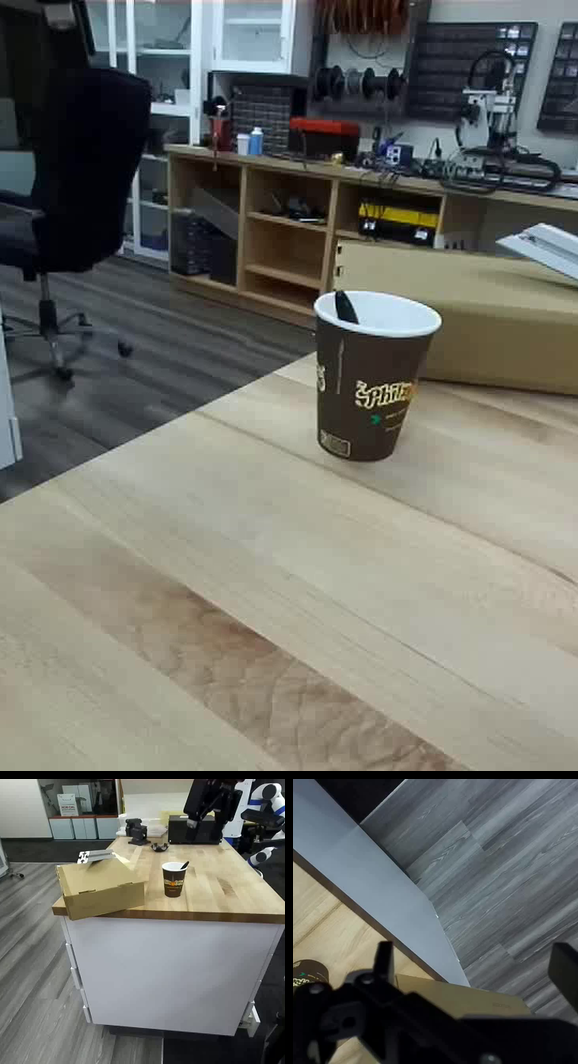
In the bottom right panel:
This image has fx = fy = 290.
Relative to the camera, the cardboard box located at (468, 997) sits at a depth of 47 cm.
Judging by eye, point (451, 849) is 133 cm from the camera.
The camera depth at point (386, 936) is 44 cm.
The straight-line distance between point (386, 936) and the cardboard box located at (468, 997) is 16 cm.
